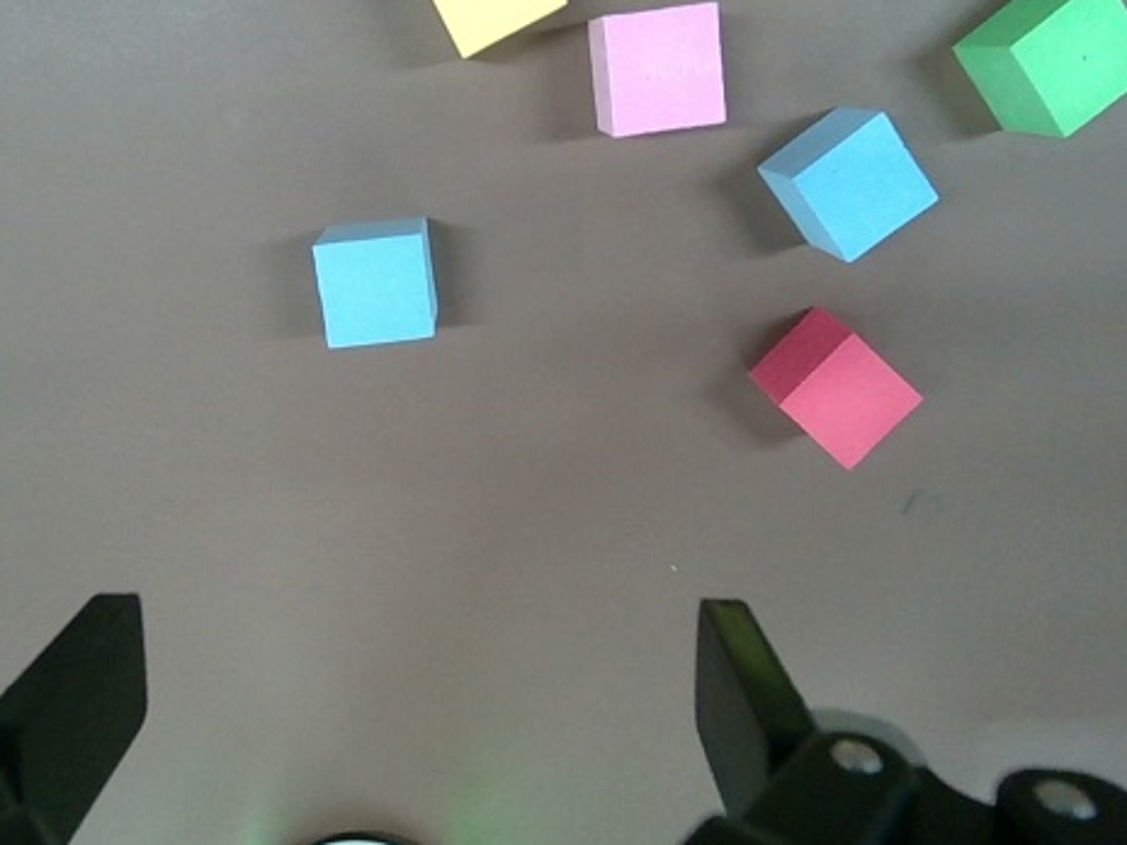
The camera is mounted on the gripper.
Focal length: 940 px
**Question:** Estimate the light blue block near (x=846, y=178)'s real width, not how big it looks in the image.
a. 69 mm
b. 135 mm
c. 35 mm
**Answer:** a.

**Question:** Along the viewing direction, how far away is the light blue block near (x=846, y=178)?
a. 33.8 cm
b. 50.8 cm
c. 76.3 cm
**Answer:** b.

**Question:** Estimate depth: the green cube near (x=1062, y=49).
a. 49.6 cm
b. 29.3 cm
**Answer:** a.

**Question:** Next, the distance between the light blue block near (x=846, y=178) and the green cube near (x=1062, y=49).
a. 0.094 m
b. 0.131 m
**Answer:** b.

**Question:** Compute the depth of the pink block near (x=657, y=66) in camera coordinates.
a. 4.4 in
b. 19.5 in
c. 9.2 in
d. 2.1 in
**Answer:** b.

